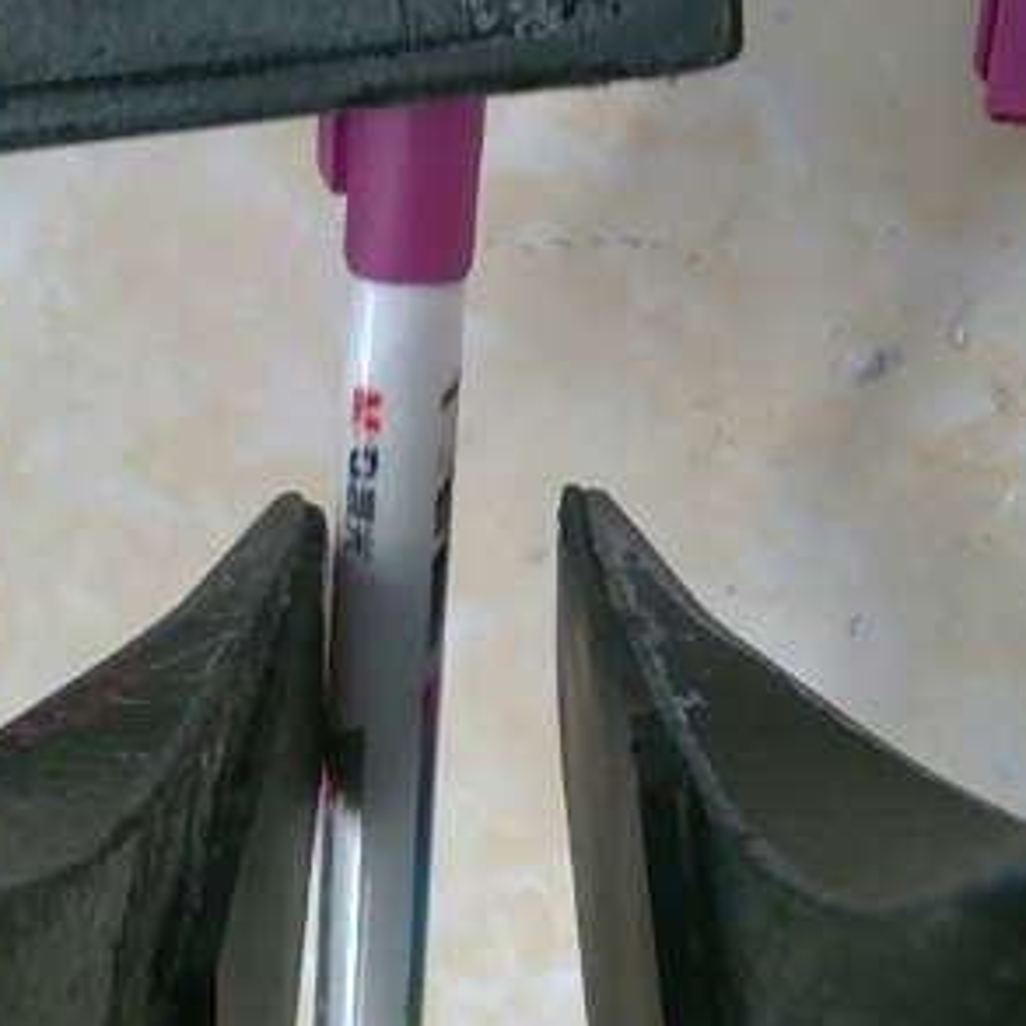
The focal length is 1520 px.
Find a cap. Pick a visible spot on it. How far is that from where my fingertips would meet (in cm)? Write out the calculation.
Where the fingertips would meet: at (447, 524), depth ≈ 14.9 cm
Cap: at (411, 190), depth ≈ 12.2 cm
Ahead = object depth - fingertip depth = 12.2 - 14.9 = -2.7 cm
Right of the fingertips ≈ -0.2 cm
Down from the fingertips ≈ -3.0 cm
Straight-line distance = sqrt(ahead^2 + right^2 + down^2) = sqrt((-2.7)^2 + (-0.2)^2 + (-3.0)^2) = 4.0 cm
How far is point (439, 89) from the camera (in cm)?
11.1
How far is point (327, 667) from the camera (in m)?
0.130
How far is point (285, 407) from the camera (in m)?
0.273
